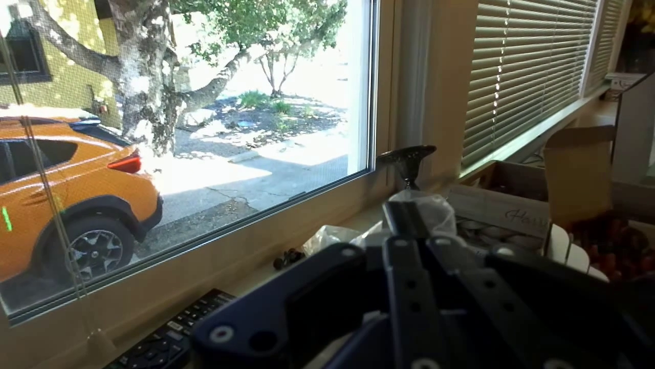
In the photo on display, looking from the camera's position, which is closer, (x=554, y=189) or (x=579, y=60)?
(x=554, y=189)

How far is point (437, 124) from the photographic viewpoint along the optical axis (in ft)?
2.07

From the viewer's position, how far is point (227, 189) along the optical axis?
436 millimetres

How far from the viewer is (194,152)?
39.8 centimetres

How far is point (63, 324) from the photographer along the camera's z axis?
0.31 m

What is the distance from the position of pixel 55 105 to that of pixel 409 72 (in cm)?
46.5

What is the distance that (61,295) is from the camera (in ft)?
1.04

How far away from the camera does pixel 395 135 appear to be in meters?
0.63

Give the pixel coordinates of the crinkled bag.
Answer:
(439,210)

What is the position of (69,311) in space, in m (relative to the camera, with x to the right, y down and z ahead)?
(-0.216, 0.104, 0.311)

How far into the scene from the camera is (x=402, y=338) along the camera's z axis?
0.07m

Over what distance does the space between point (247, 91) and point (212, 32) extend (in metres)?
0.07

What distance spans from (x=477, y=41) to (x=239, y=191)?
545mm

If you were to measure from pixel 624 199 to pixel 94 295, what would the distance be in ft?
2.25

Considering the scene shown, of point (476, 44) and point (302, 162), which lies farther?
point (476, 44)

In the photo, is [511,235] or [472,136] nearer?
[511,235]

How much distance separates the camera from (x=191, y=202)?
0.40 meters

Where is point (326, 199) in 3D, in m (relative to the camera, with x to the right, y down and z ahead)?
(-0.005, 0.020, 0.535)
